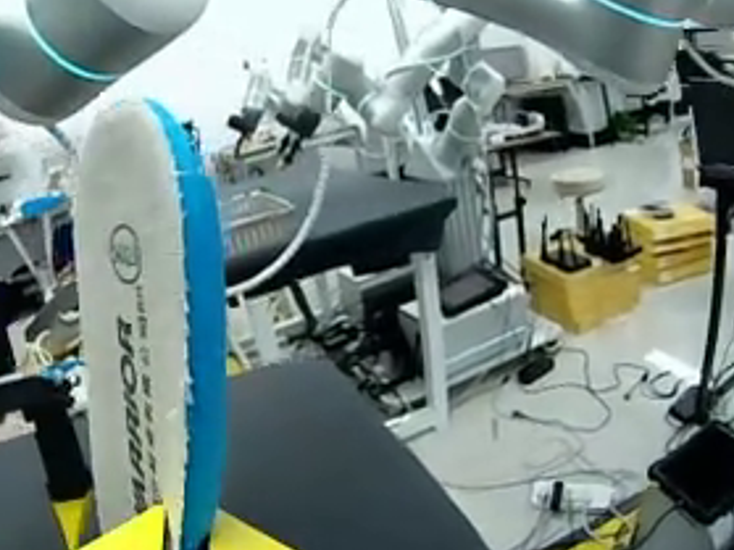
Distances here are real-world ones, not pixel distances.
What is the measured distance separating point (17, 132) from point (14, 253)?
1.07 meters

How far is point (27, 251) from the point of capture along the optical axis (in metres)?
3.74

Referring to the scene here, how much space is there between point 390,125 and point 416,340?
2.453 ft

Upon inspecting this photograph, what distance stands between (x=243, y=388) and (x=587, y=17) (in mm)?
606

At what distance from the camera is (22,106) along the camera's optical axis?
11.87 inches

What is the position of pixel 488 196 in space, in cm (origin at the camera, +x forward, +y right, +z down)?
(209.3, 47.4, -29.7)

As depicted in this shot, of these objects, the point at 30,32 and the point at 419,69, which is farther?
the point at 419,69

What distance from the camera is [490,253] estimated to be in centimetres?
220.4

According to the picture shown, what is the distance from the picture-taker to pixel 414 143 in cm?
212.0

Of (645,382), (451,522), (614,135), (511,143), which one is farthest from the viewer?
(614,135)

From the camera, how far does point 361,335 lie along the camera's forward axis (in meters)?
2.24

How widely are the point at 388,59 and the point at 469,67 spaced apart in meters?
0.35

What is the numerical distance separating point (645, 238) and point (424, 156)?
3.892 ft

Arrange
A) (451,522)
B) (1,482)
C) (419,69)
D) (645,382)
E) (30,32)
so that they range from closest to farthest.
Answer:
(30,32) < (451,522) < (1,482) < (419,69) < (645,382)

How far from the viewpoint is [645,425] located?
1620 millimetres

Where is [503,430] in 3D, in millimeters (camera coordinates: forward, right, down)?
(1754, 472, 488)

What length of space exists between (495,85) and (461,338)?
2.716ft

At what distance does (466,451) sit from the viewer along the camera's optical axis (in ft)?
5.55

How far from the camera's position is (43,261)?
12.497ft

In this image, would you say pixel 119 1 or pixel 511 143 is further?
pixel 511 143

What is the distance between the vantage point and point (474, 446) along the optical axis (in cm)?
170.6

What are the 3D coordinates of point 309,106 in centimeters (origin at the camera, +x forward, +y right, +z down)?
(148.1, -14.1, -46.1)

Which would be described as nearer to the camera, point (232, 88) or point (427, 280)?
point (427, 280)
